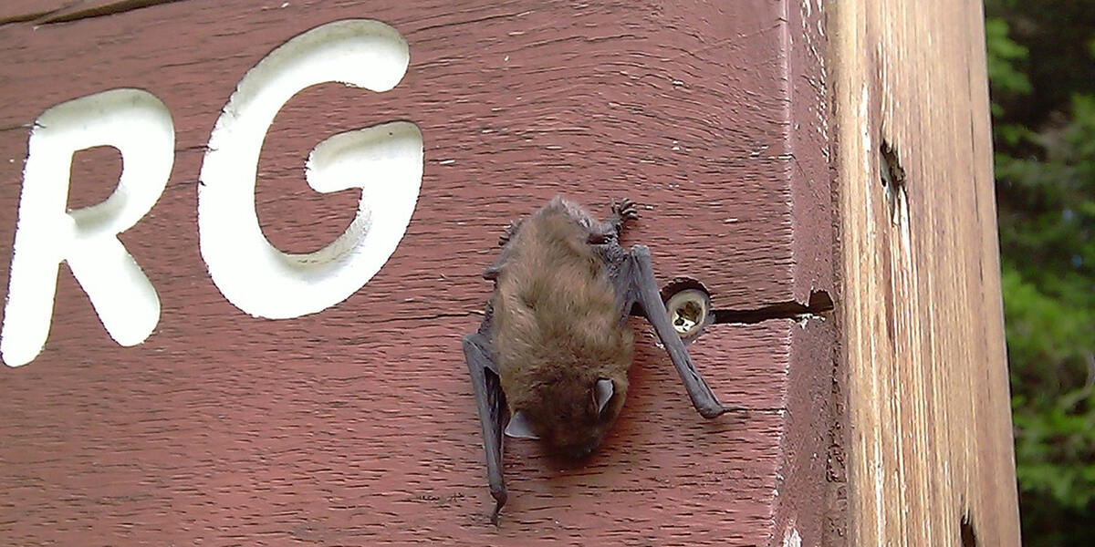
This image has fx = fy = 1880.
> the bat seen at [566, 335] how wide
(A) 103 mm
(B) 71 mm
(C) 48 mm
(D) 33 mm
(B) 71 mm
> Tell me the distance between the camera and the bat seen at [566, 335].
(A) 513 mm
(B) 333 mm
(A) 513 mm
